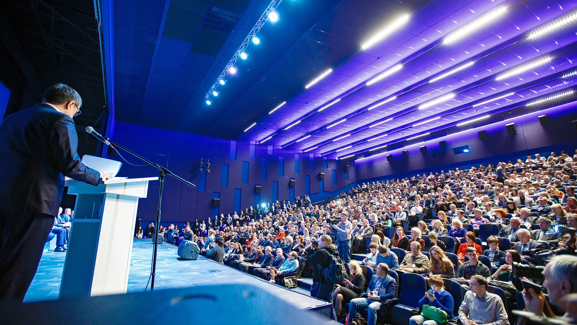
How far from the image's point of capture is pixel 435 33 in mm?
7270

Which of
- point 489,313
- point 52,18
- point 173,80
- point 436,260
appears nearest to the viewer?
point 489,313

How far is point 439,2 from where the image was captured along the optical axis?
20.2 feet

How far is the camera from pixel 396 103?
11.2m

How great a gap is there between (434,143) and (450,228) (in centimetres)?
1244

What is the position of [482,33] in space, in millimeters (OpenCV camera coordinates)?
(5075, -3379, 7066)

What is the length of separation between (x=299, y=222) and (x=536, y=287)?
415 inches

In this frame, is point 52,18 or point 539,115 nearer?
point 52,18

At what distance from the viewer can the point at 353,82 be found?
386 inches

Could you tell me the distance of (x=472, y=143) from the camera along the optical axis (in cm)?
1489

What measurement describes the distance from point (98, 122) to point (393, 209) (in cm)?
1259

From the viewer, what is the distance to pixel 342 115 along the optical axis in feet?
41.5

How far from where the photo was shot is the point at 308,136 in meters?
15.5

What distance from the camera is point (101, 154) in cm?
1059

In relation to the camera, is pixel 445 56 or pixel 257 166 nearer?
pixel 445 56

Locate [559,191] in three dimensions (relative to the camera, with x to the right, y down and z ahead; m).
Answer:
(6.42, 0.69, 6.41)

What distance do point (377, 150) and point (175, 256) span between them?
1552 centimetres

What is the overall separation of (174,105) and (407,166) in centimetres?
1465

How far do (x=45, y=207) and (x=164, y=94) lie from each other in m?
10.6

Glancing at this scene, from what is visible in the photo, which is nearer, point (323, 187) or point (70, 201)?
point (70, 201)

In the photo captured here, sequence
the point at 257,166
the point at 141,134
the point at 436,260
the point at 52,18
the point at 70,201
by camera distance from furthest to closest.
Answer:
1. the point at 257,166
2. the point at 141,134
3. the point at 70,201
4. the point at 52,18
5. the point at 436,260

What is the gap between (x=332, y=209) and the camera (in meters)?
14.0

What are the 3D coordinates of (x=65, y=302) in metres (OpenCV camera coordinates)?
(-0.40, 0.25, 0.48)
